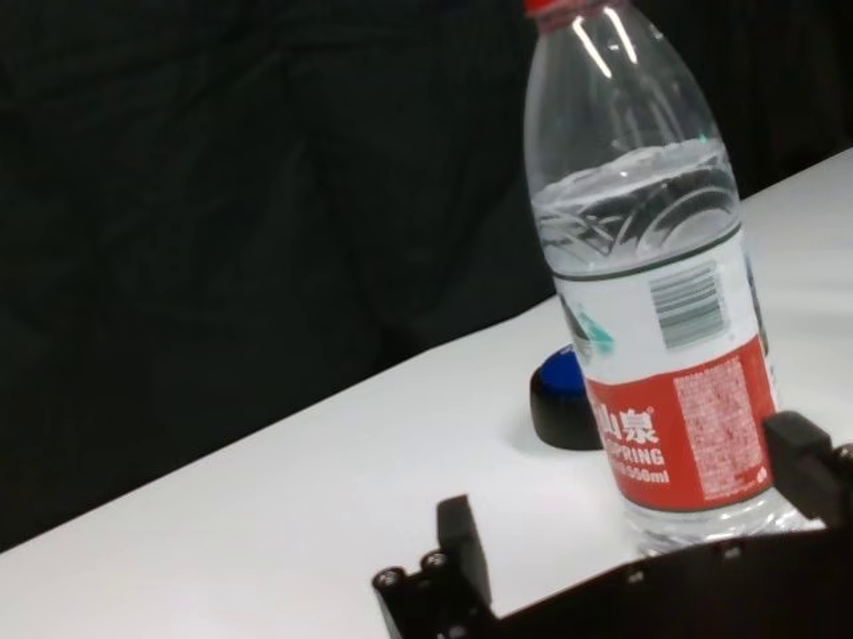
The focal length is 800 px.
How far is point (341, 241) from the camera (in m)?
0.62
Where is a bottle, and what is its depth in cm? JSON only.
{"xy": [632, 180], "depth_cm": 24.2}
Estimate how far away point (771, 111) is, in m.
0.79
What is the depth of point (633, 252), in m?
0.25
